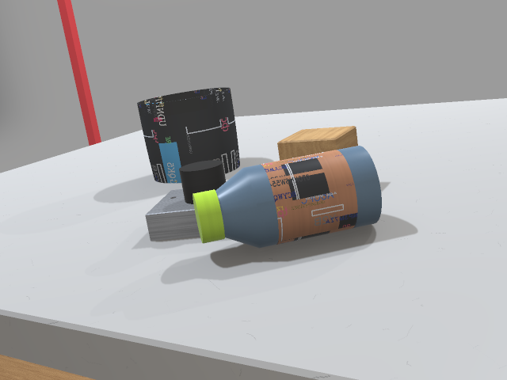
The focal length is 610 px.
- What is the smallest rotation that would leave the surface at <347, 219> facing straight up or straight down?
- About 58 degrees
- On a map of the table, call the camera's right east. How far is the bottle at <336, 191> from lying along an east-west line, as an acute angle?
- About 11 degrees
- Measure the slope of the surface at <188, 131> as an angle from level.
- About 89 degrees
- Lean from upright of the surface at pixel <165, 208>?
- About 89 degrees
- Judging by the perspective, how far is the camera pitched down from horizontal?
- About 14 degrees
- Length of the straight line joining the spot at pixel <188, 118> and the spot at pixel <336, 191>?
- About 24.3 cm
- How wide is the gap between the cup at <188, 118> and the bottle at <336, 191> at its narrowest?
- About 18.7 cm
